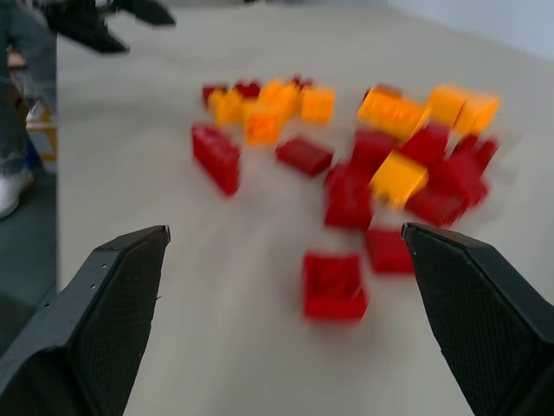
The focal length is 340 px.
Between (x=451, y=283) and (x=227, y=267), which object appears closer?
(x=451, y=283)

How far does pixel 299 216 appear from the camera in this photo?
0.248 metres

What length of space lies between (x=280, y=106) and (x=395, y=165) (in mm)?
130

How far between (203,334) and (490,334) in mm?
141

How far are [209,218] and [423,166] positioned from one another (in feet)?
0.561

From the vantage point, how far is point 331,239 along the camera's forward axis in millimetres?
230

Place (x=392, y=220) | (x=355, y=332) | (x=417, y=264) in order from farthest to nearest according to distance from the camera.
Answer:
(x=392, y=220)
(x=355, y=332)
(x=417, y=264)

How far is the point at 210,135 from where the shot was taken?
264mm

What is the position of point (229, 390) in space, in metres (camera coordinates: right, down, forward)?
(-0.019, 0.083, 0.154)

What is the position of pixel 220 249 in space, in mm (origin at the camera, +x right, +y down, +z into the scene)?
(-34, 27, 220)

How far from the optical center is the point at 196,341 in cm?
17.3

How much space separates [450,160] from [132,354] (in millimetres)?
262

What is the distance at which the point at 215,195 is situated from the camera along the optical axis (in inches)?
10.29

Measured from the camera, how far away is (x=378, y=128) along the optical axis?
329 millimetres

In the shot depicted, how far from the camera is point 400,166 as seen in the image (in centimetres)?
25.6

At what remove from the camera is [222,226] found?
0.775 feet

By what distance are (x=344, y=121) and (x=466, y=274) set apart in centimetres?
30.7

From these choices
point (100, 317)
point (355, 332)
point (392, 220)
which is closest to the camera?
point (100, 317)

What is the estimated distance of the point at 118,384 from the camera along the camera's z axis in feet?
0.222

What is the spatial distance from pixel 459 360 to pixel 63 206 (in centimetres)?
25.5

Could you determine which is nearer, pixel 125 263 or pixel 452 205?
pixel 125 263

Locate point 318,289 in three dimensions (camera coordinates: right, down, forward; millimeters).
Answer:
(24, 43, 177)

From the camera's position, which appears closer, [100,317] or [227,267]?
[100,317]
